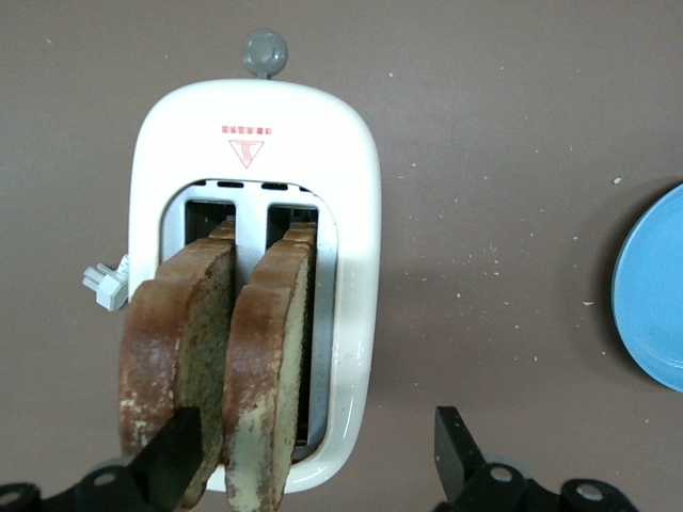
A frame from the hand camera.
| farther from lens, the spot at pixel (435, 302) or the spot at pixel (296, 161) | The spot at pixel (435, 302) |
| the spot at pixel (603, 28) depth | 13.4 inches |
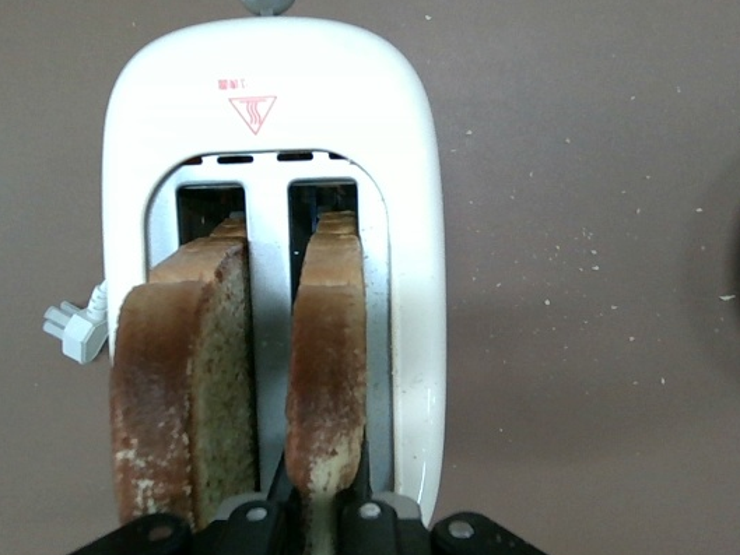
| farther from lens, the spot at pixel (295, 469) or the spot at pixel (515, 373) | The spot at pixel (515, 373) |
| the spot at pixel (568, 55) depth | 13.5 inches |
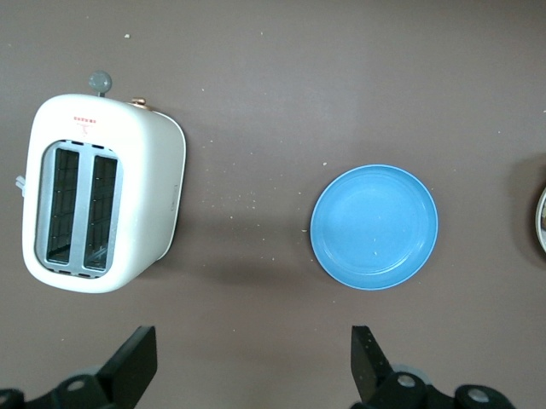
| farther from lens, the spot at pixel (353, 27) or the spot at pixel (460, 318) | The spot at pixel (460, 318) |
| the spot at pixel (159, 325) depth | 21.9 inches |
